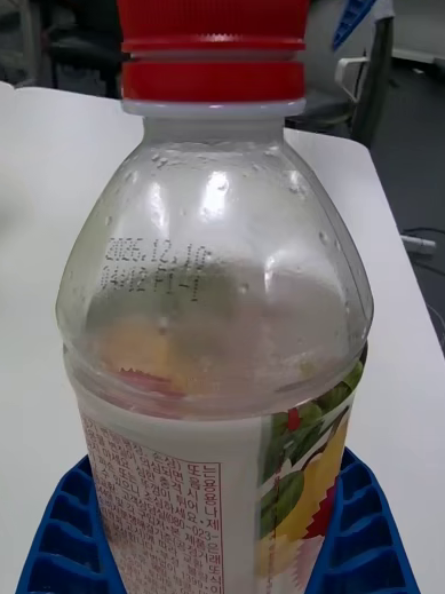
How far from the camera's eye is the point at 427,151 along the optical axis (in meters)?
3.194

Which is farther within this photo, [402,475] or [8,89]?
[8,89]

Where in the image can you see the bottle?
(219, 329)

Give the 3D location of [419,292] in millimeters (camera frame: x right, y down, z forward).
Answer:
(195, -4, 446)

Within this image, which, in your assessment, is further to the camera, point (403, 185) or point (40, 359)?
point (403, 185)

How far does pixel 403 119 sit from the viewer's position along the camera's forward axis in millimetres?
3683

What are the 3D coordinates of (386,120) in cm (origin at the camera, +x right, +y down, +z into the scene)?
(129.7, -139.5, 361.9)

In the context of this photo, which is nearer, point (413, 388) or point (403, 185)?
point (413, 388)

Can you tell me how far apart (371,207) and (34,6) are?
3.098 meters

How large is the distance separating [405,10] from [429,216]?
9.849ft

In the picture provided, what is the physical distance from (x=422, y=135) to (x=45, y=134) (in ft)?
11.351

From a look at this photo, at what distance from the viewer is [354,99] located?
2384mm

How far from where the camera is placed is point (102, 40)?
223.3cm

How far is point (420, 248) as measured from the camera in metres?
2.150

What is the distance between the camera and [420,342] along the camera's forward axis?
38.6 centimetres

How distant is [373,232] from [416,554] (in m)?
0.366

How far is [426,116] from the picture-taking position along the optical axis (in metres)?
3.822

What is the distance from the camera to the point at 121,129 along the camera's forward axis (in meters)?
0.675
